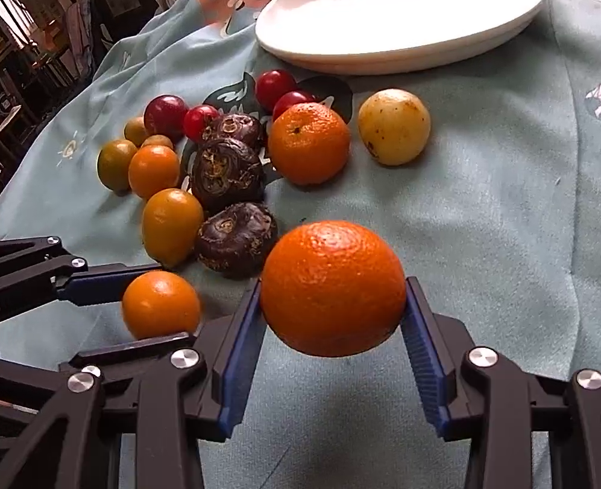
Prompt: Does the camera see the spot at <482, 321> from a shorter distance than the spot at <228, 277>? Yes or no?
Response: yes

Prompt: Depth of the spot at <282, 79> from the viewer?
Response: 23.3cm

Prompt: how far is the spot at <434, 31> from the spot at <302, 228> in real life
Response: 21.8cm

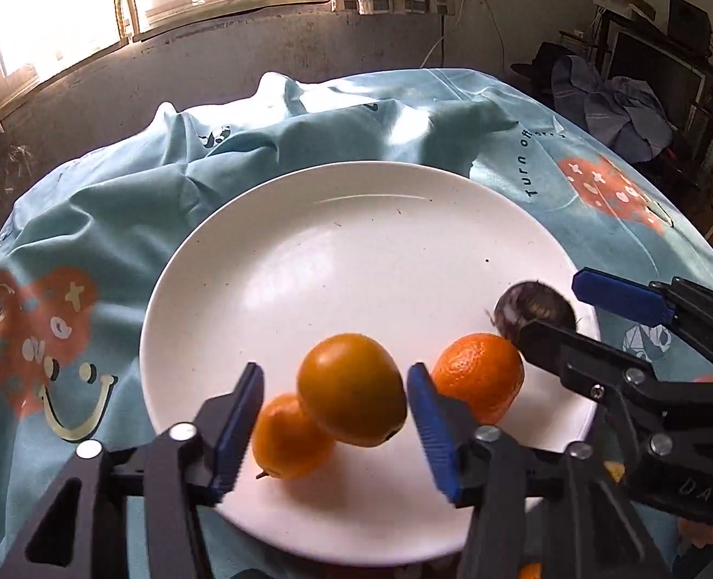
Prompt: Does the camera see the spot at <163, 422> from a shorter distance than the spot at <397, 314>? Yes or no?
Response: yes

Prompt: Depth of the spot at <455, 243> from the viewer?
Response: 22.9cm

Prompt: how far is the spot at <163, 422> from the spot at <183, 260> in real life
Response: 10.4cm

